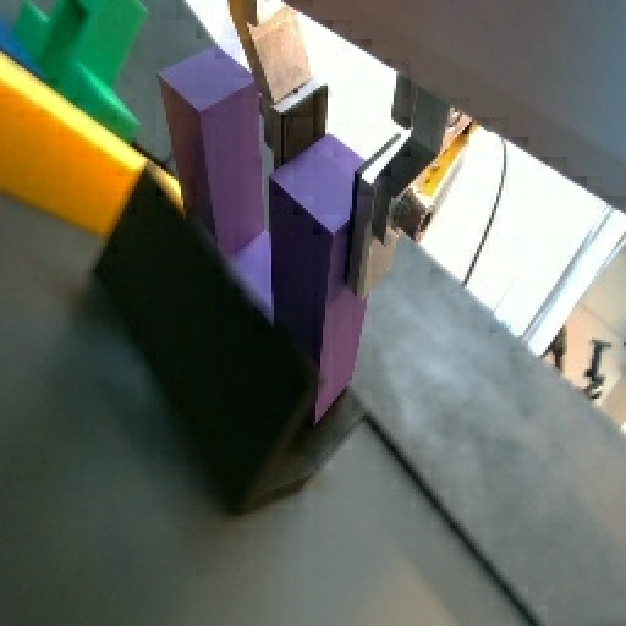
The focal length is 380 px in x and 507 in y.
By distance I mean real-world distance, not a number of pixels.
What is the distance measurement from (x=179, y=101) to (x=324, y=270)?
3.21 inches

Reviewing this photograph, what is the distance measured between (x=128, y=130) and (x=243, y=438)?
225mm

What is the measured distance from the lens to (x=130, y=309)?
0.566ft

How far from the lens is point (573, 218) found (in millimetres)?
488

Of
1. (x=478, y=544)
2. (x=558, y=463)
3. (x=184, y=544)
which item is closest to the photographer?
(x=184, y=544)

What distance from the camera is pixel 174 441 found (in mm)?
141

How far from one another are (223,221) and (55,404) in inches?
3.64

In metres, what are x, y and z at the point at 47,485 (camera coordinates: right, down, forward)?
(-0.064, 0.032, 0.094)

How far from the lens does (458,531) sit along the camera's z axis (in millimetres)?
315

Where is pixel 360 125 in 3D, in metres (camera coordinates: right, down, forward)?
(0.091, -0.235, 0.630)

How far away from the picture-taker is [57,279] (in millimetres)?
160

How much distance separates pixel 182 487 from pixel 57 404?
1.68 inches

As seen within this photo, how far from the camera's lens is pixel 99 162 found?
201 mm

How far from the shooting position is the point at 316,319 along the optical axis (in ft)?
0.465

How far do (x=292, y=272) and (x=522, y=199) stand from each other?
1.622 feet

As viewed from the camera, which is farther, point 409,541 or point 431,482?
point 431,482

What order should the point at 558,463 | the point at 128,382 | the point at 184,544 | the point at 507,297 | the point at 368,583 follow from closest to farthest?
the point at 184,544, the point at 128,382, the point at 368,583, the point at 558,463, the point at 507,297

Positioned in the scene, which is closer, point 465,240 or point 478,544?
point 478,544

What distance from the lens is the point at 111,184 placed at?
21.1 cm

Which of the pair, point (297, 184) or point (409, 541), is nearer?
point (297, 184)

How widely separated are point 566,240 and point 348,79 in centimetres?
37.9

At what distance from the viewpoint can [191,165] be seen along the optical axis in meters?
0.167

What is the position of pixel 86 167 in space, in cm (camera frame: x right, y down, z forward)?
(-11.4, -5.8, 19.8)
